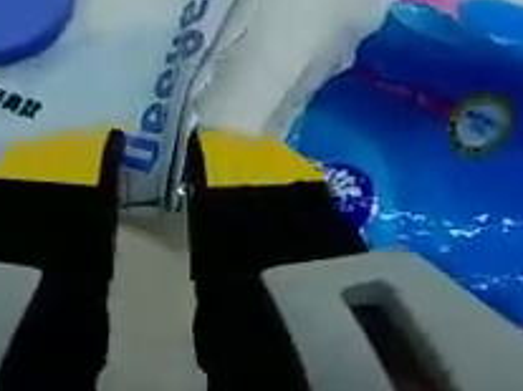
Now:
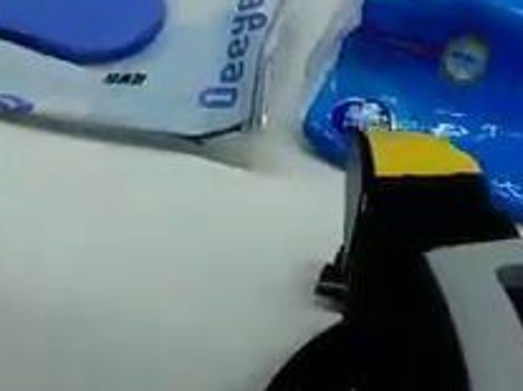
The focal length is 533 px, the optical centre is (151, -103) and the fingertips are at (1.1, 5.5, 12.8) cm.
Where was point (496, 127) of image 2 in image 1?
[501, 214]
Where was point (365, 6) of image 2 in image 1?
[365, 43]
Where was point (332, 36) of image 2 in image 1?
[311, 79]
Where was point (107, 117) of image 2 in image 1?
out of view
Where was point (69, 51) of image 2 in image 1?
out of view
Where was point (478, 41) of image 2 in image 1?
[500, 99]
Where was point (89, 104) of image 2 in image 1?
out of view
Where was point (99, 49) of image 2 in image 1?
out of view
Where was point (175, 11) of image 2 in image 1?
[87, 7]
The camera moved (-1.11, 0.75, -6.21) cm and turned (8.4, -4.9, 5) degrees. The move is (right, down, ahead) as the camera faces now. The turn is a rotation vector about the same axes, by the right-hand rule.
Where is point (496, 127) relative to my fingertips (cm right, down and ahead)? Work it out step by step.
Same point in image 1: (501, 214)
Lens distortion: too large to triangulate
Depth by eye ≈ 13.8 cm
Right of the camera ≈ 11.5 cm
Down from the camera ≈ 7.7 cm
From the fingertips = (right, down, depth) - fingertips = (11.5, 7.7, 13.8) - (1.1, 5.5, 12.8) = (10.4, 2.2, 1.0) cm
Between the fingers? no
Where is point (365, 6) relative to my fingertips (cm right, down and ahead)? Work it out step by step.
Same point in image 1: (365, 43)
Lens distortion: noticeable, but triangulation still works here
Without the rotation = (365, 43) rotated by (-8.4, 4.9, -5) degrees = (450, 116)
Shift in y = 116 - 6 = 110 px
Pixels from centre = 116 - (-103) = 219 px
Depth = (focal length · move down - pixels from centre · move ahead) / shift = (533 · 0.75 - 219 · (-6.21)) / 110 = (399.75 - (-1359.99)) / 110 = 1759.74 / 110 = 16.0 cm
Right of the camera ≈ 6.9 cm
Down from the camera ≈ 3.5 cm
From the fingertips = (right, down, depth) - fingertips = (6.9, 3.5, 16.0) - (1.1, 5.5, 12.8) = (5.8, -2.0, 3.2) cm
Between the fingers? no
